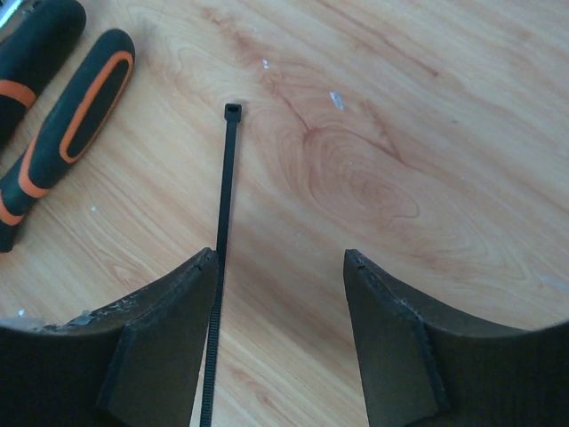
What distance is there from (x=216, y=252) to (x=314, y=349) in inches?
2.37

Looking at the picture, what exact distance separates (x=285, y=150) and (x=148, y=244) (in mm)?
80

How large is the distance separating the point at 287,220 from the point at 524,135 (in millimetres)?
113

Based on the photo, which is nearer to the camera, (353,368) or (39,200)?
(353,368)

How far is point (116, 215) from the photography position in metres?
0.170

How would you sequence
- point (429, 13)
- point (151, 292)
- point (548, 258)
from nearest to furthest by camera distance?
point (151, 292), point (548, 258), point (429, 13)

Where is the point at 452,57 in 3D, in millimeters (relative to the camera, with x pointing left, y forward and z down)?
(-81, 162, -73)

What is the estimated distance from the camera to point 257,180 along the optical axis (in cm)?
16.4

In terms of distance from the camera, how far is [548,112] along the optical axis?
154 mm

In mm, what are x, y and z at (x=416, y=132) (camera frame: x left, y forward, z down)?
(-62, 159, -37)

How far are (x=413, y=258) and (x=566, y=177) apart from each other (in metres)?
0.075

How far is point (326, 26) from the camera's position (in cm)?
17.1

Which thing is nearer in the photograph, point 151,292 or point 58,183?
point 151,292

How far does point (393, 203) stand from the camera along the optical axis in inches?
6.14

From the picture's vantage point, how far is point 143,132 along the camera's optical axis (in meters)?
0.174

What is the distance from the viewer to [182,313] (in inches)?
3.93

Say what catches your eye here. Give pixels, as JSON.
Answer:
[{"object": "zip tie", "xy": [227, 196]}]

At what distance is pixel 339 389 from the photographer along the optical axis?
0.484ft
